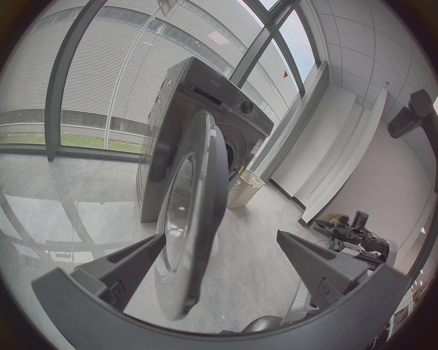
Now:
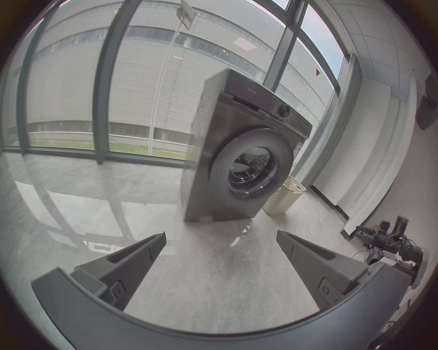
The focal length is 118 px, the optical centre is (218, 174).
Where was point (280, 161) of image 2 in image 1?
[240, 157]
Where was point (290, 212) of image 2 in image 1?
[249, 204]
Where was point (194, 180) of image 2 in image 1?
[148, 176]
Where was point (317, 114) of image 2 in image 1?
[279, 113]
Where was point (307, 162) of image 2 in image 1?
[267, 158]
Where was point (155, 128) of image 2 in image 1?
[113, 118]
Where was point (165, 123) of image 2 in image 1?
[124, 112]
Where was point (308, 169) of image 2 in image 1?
[267, 164]
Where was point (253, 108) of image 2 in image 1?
[215, 102]
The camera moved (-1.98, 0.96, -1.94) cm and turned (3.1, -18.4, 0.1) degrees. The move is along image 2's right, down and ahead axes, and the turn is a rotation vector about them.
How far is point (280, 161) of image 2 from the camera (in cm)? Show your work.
Same point in image 1: (240, 157)
Lens distortion: too large to triangulate
Depth by eye ≈ 63.7 cm
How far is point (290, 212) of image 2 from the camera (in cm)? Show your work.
Same point in image 1: (249, 204)
Lens distortion: too large to triangulate
Depth by eye ≈ 122.9 cm
